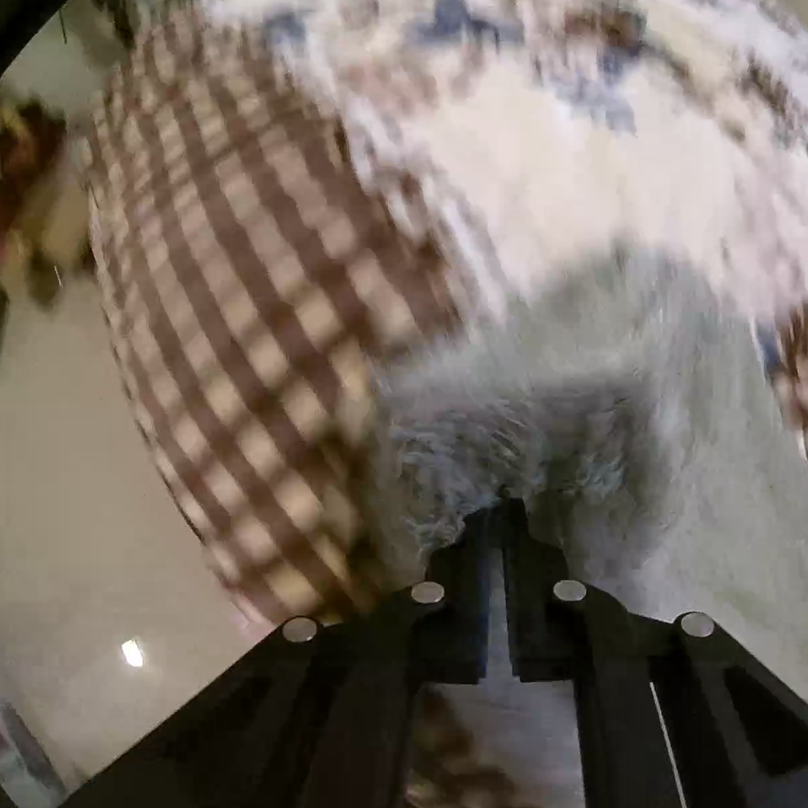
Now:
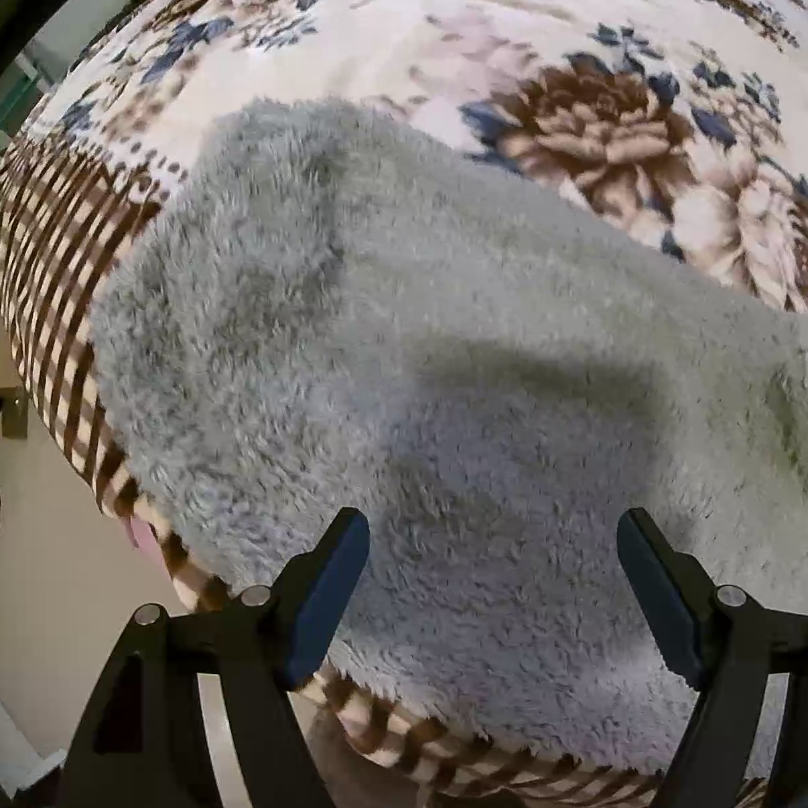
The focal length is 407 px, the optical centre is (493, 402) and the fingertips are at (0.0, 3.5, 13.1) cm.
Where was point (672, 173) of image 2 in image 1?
out of view
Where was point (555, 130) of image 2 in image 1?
[804, 379]
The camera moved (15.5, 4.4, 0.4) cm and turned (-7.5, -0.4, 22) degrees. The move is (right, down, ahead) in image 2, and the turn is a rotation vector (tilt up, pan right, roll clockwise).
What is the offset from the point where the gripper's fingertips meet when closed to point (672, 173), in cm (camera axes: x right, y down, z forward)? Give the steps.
In image 1: out of view, so can't triangulate
Estimated depth: about 21.8 cm
Right of the camera: about 11.7 cm
Down from the camera: about -15.0 cm
From the fingertips = (right, down, depth) - fingertips = (11.7, -15.0, 21.8) - (0.0, 3.5, 13.1) = (11.7, -18.5, 8.7) cm
Would the fingertips close on that exact spot? no
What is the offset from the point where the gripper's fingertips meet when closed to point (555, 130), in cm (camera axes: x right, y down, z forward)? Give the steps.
In image 1: (804, 379)
Lens distortion: too large to triangulate
Estimated depth: about 21.0 cm
Right of the camera: about 3.8 cm
Down from the camera: about -16.9 cm
From the fingertips = (right, down, depth) - fingertips = (3.8, -16.9, 21.0) - (0.0, 3.5, 13.1) = (3.8, -20.4, 7.9) cm
Would the fingertips close on that exact spot? no
